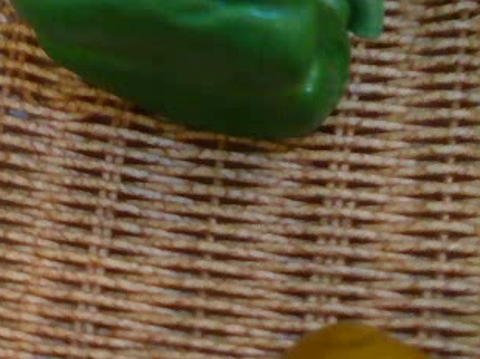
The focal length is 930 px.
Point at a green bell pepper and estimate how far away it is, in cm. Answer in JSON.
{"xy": [225, 39], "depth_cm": 20.8}
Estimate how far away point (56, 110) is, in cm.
26.5
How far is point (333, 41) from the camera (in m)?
0.225
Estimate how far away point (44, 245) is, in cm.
25.5
